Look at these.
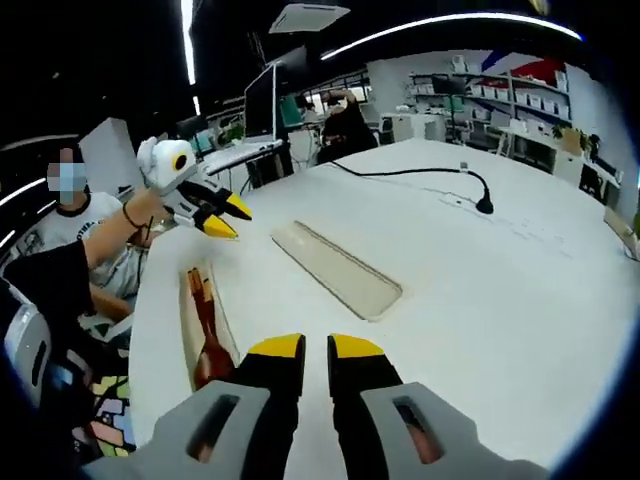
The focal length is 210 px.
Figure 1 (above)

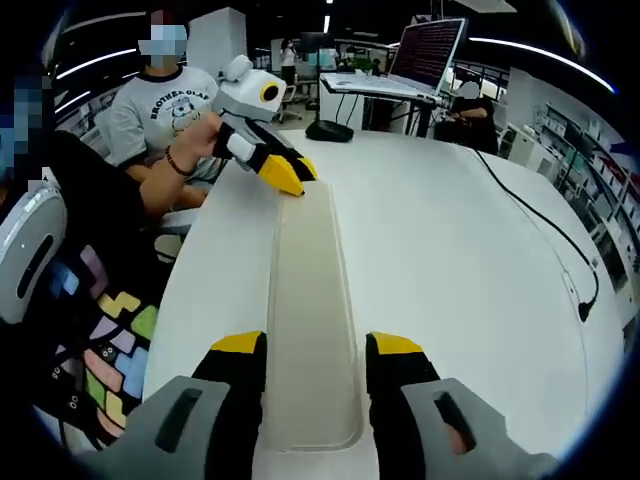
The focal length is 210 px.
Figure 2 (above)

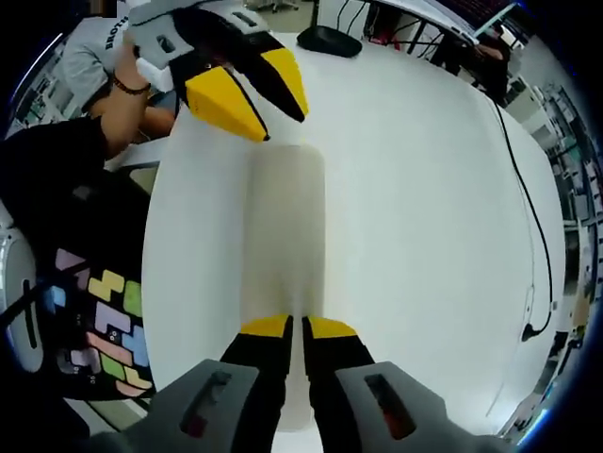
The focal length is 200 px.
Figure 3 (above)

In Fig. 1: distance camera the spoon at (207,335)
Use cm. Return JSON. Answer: {"estimate_cm": 19.4}
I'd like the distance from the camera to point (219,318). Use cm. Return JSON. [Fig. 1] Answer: {"estimate_cm": 22.0}
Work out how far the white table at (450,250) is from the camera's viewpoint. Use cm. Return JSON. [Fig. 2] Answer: {"estimate_cm": 20.7}
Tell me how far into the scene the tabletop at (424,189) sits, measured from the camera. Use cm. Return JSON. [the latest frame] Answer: {"estimate_cm": 17.3}
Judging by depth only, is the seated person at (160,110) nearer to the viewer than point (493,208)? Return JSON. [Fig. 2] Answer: {"estimate": false}
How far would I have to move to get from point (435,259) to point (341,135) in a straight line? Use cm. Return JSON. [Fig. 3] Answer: {"estimate_cm": 15.5}
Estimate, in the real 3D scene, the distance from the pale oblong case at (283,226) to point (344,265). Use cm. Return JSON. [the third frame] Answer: {"estimate_cm": 6.0}
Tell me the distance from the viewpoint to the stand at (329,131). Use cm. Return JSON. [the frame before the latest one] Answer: {"estimate_cm": 37.8}
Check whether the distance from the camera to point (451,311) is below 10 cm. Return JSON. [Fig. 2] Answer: {"estimate": false}
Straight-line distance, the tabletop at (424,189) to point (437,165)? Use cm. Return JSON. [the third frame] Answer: {"estimate_cm": 4.4}
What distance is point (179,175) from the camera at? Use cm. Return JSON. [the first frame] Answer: {"estimate_cm": 24.9}
